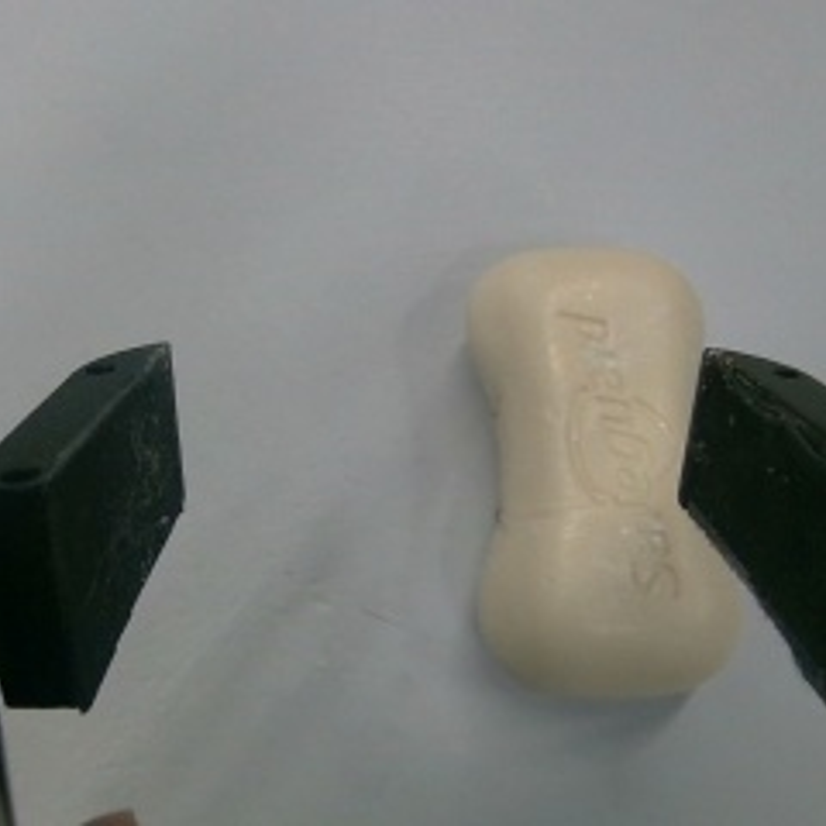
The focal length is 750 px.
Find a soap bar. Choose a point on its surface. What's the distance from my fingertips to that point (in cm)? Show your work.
Where the fingertips would meet: at (418, 381), depth ≈ 10.8 cm
Soap bar: at (590, 473), depth ≈ 14.3 cm
Ahead = object depth - fingertip depth = 14.3 - 10.8 = 3.5 cm
Right of the fingertips ≈ 3.4 cm
Down from the fingertips ≈ 1.6 cm
Distance = sqrt(ahead^2 + right^2 + down^2) = sqrt(3.5^2 + 3.4^2 + 1.6^2) = 5.1 cm
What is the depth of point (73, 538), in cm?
7.7
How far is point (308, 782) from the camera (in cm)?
15.7
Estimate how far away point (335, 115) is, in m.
0.197
